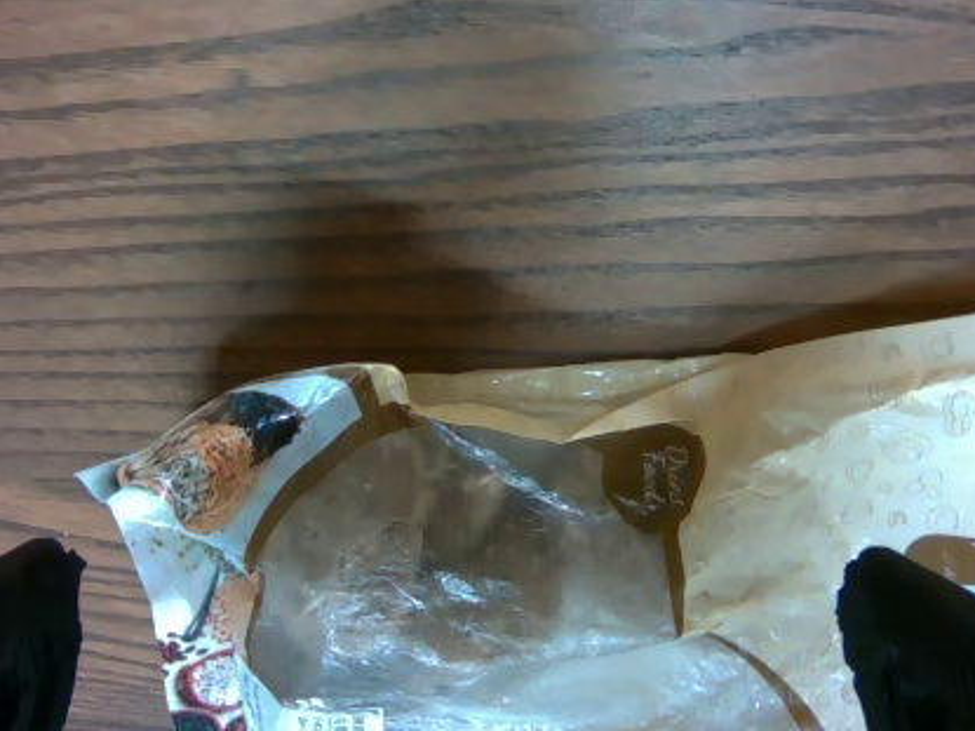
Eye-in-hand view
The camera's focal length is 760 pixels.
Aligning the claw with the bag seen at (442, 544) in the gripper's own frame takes 7 millimetres left and 30 millimetres down.
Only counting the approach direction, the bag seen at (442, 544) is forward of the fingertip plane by 40 millimetres.
